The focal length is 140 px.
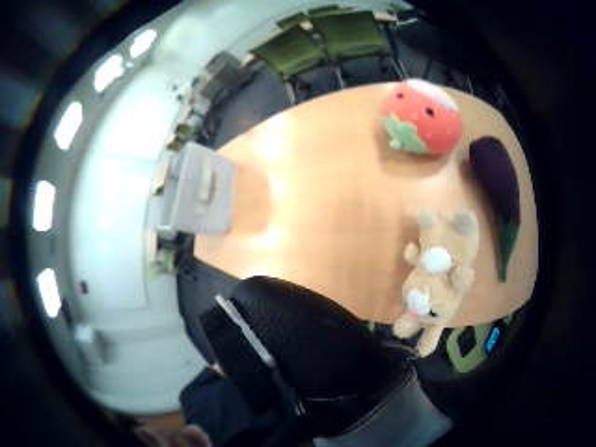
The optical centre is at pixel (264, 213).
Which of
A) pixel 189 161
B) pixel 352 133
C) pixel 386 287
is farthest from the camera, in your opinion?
pixel 189 161

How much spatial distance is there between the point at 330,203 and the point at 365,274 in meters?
0.13

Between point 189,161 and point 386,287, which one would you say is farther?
point 189,161

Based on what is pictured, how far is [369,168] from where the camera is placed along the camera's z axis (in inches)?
7.92

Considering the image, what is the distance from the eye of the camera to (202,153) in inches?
13.44

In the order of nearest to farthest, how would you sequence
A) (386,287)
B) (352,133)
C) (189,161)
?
(386,287) < (352,133) < (189,161)

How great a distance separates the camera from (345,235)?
21.6 cm

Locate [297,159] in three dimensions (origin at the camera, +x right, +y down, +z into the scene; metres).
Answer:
(0.071, -0.120, 0.300)

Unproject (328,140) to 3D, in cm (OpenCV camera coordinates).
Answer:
(12.8, -14.8, 25.6)

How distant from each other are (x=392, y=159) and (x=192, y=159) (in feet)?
1.36

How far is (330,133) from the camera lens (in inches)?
10.02

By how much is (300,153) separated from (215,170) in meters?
0.23

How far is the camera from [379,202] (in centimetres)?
18.8

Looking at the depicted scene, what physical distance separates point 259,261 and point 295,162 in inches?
9.39

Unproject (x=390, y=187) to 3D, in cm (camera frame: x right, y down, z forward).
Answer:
(19.6, -4.2, 17.8)

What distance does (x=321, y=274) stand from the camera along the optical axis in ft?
0.76

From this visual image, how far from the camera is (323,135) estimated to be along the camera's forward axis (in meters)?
0.27

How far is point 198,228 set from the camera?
1.127 ft

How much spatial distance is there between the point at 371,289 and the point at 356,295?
26 mm

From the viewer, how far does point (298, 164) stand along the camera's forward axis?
29.5cm

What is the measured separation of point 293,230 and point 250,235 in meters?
0.12

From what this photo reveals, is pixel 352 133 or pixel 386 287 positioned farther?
pixel 352 133
